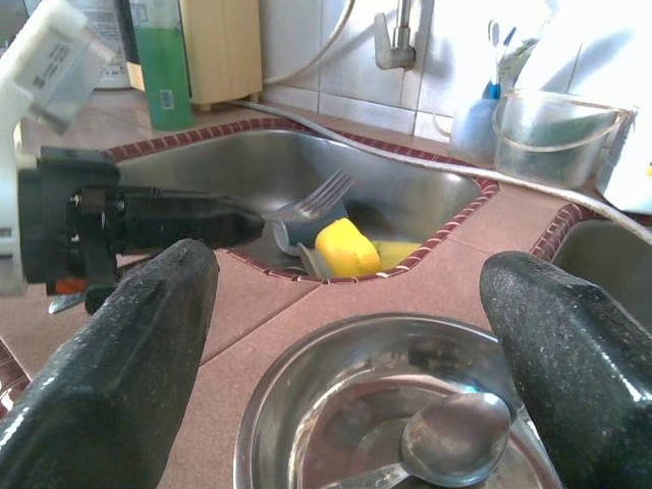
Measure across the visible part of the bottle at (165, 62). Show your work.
True size ≈ 5.8 cm
Edges: (142, 66), (185, 60)
Apparent size = √((185 - 142)² + (66 - 60)²) = 43 px
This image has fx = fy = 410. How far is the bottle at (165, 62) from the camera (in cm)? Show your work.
Depth = focal length · true size / apparent size = 410 · 5.8 / 43 = 55.3 cm
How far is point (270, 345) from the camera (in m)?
0.226
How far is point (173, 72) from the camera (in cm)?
56.0
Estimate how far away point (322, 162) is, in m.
0.638
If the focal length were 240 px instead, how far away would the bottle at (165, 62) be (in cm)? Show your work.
Depth = focal length · true size / apparent size = 240 · 5.8 / 43 = 32.4 cm
